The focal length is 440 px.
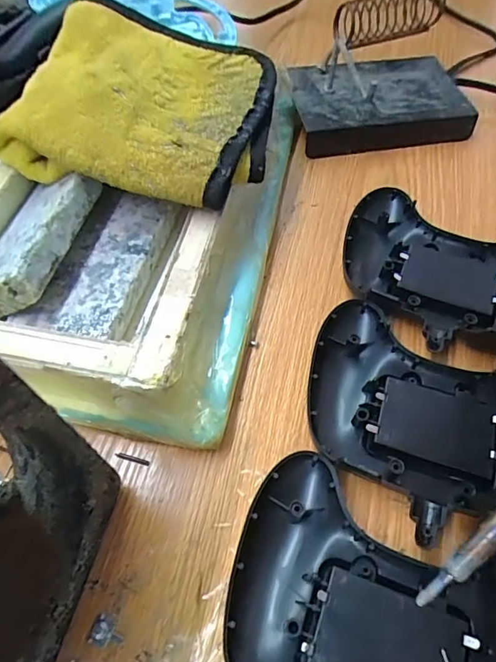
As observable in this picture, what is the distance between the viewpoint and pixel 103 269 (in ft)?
0.765

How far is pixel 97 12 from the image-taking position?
0.949 ft

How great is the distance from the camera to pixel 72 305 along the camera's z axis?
221 mm

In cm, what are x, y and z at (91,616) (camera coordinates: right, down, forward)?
(-6.1, 11.1, 16.9)

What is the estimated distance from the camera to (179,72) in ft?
0.928

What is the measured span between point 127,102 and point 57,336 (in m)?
0.140

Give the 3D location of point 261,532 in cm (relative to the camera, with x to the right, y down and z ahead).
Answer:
(0.6, 8.6, 18.6)

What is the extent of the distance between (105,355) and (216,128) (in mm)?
141

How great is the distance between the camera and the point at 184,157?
22.8 centimetres

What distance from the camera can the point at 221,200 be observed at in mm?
225

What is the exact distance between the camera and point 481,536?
14.0 cm

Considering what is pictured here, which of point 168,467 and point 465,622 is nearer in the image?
point 465,622

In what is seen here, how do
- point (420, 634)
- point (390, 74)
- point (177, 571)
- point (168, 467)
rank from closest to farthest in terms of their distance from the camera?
point (420, 634) → point (177, 571) → point (168, 467) → point (390, 74)

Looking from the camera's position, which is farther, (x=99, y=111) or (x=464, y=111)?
(x=464, y=111)

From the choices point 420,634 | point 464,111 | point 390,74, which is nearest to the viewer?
point 420,634

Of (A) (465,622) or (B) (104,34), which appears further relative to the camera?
(B) (104,34)

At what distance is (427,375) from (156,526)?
0.144 meters

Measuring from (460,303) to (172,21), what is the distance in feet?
1.154

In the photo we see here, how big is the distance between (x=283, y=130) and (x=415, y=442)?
0.232 metres

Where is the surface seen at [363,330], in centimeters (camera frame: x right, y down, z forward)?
(6.0, 0.0, 23.0)

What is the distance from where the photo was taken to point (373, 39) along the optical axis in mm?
355

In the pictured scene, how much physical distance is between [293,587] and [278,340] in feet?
0.389

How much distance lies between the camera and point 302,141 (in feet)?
1.042
